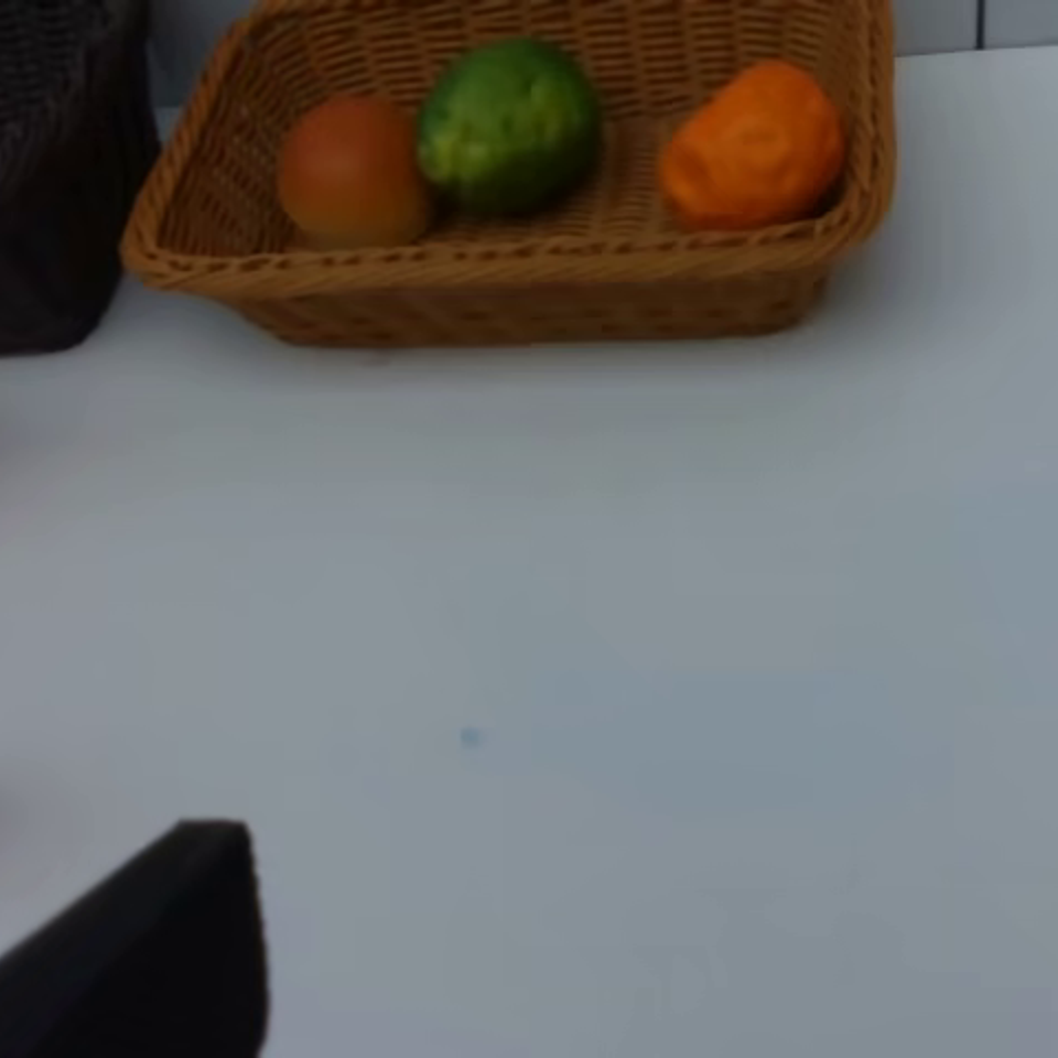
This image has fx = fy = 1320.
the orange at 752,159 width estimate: 0.07 m
